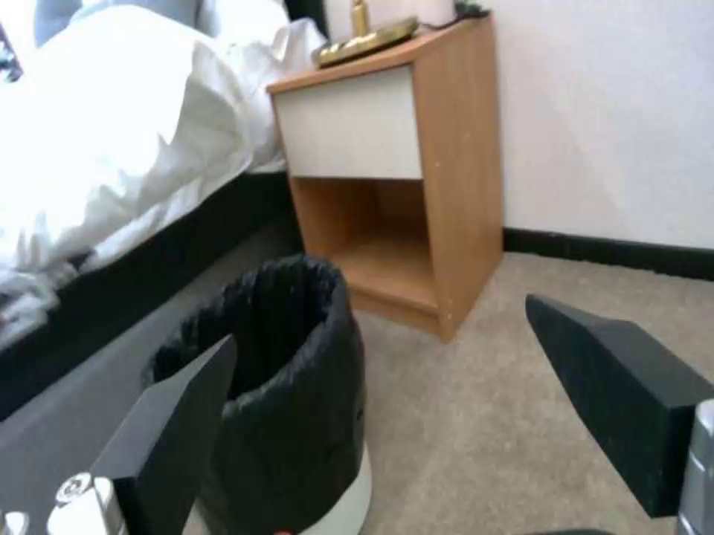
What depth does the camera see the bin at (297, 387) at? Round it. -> 37 cm.
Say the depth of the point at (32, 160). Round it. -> 55 cm.
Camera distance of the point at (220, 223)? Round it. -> 84 cm.
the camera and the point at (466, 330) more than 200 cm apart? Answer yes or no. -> No.
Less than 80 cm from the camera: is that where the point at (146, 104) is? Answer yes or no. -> Yes.
